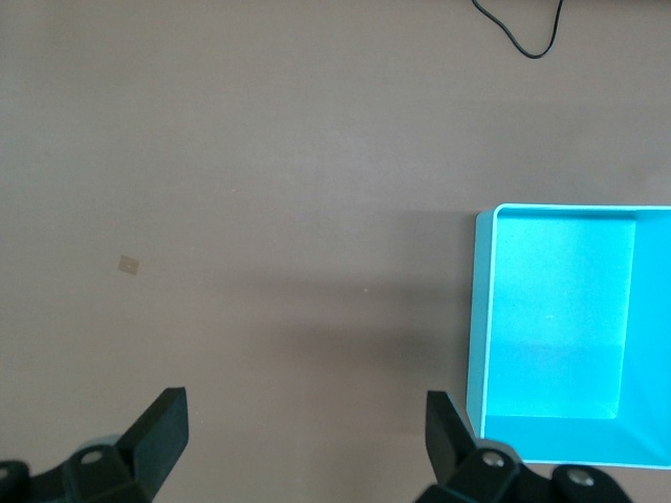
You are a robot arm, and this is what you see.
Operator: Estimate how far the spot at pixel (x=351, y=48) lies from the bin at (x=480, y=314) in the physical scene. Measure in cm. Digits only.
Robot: 40.0
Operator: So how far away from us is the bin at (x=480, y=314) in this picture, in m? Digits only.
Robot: 0.529
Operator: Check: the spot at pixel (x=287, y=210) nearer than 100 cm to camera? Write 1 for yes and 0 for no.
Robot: 1
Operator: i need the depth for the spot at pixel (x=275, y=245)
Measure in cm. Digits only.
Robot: 58.9
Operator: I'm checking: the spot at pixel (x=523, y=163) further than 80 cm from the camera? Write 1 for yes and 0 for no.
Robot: 0
